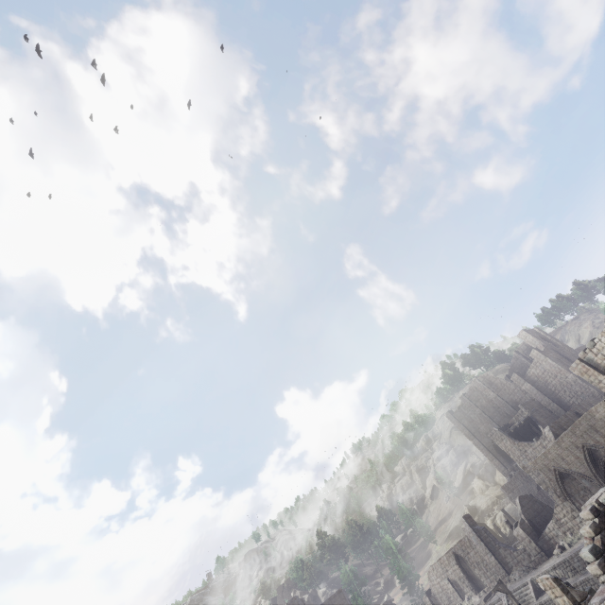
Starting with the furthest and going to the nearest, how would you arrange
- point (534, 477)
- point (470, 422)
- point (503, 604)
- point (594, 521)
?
point (470, 422), point (534, 477), point (503, 604), point (594, 521)

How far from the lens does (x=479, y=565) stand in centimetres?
3459

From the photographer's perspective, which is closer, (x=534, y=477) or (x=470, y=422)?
(x=534, y=477)

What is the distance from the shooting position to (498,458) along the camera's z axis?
51062mm

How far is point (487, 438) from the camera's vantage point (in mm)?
52438

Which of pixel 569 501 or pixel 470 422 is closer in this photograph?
pixel 569 501

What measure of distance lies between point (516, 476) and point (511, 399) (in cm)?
1123

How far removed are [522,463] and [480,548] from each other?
1222cm

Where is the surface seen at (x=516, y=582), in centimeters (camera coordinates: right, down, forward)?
(2115, 2768, 2988)

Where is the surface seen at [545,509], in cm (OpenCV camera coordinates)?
(2728, 2315, 3391)

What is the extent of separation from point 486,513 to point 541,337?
44.2 metres

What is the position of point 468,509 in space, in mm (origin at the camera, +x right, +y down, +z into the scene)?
(38254, 47844, 69750)

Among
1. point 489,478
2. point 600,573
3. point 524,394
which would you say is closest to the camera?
point 600,573

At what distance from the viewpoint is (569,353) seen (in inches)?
1922

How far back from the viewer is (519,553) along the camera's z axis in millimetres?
31109

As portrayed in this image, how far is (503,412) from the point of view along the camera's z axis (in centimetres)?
5006

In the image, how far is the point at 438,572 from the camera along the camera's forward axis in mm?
39094

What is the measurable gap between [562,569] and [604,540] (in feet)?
50.1

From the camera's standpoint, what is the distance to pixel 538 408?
41594 millimetres

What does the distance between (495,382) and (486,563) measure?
26052mm

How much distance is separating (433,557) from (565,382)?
59.9 metres

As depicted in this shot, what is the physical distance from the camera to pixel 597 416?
2433 cm

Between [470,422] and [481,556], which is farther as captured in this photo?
[470,422]
